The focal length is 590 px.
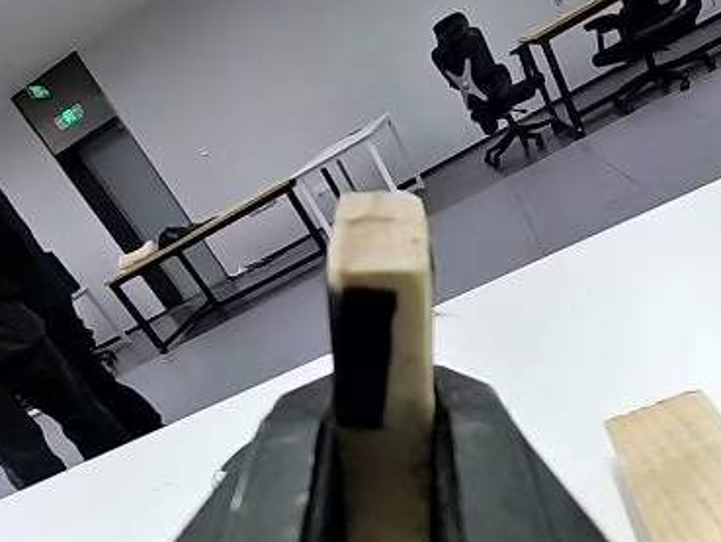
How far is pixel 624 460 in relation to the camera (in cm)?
18.1

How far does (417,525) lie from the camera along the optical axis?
78 millimetres

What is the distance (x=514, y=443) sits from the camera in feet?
0.228

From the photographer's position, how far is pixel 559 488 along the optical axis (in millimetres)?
64

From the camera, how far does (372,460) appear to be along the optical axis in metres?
0.074

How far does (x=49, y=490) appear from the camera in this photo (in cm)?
54.7

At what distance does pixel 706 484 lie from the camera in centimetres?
15.9

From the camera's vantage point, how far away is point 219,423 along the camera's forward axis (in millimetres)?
463

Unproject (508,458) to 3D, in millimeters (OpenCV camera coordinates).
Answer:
(17, 22, 67)

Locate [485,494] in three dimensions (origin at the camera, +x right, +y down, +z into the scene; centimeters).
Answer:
(1.3, 2.4, 6.2)

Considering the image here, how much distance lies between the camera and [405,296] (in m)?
0.068

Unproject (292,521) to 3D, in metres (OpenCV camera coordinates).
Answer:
(-0.007, 0.026, 0.061)
